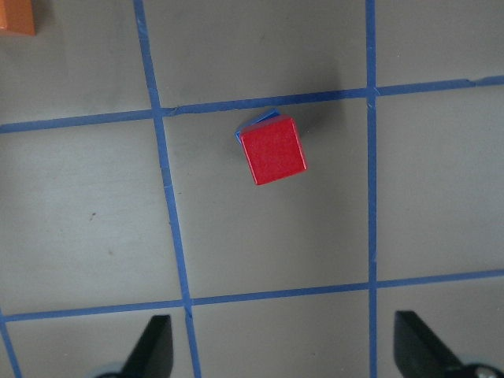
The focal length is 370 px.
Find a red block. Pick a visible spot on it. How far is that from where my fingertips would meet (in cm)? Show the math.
Where the fingertips would meet: at (280, 320), depth ≈ 16.0 cm
Red block: at (270, 142), depth ≈ 31.8 cm
Forward = object depth − fingertip depth = 31.8 − 16.0 = 15.8 cm
Right of the fingertips ≈ 0.3 cm
Down from the fingertips ≈ -9.8 cm
Straight-line distance = √(forward² + right² + down²) = √(15.8² + 0.3² + (-9.8)²) = 18.6 cm
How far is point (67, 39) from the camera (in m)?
0.38
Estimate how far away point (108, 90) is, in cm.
39.8
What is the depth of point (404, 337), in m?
0.14
